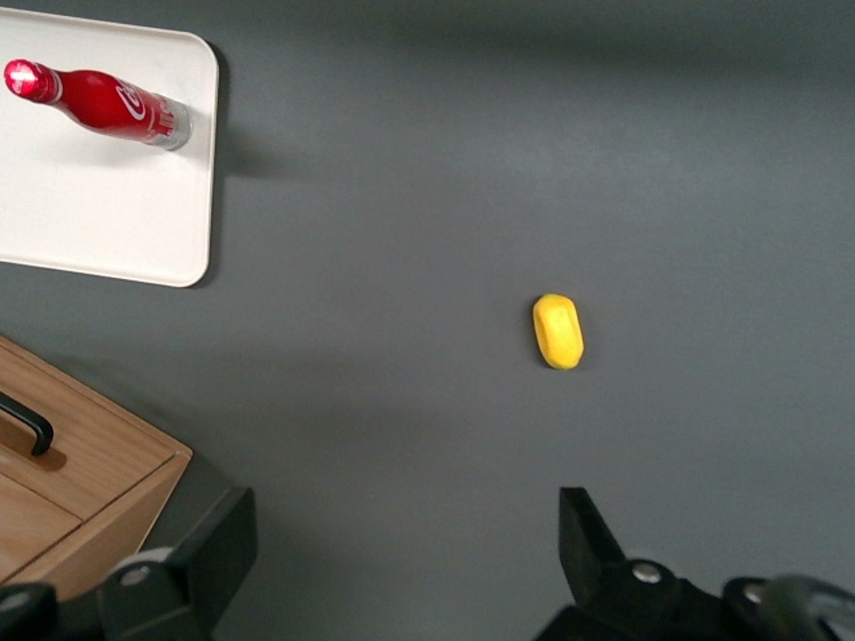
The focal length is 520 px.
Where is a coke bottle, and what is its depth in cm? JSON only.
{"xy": [107, 103], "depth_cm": 43.3}
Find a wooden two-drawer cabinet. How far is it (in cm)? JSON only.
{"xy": [82, 468], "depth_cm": 50.6}
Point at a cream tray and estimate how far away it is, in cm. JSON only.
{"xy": [92, 215], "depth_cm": 57.4}
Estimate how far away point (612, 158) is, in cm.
53.7
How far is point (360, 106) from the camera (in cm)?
53.9
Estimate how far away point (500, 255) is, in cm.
56.2
